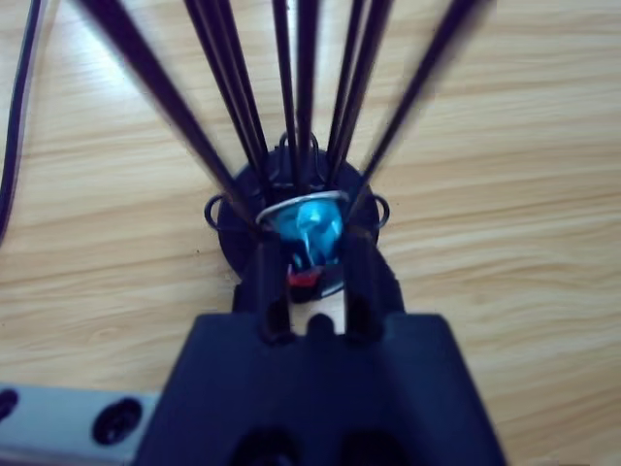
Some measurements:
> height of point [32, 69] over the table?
0.0 cm
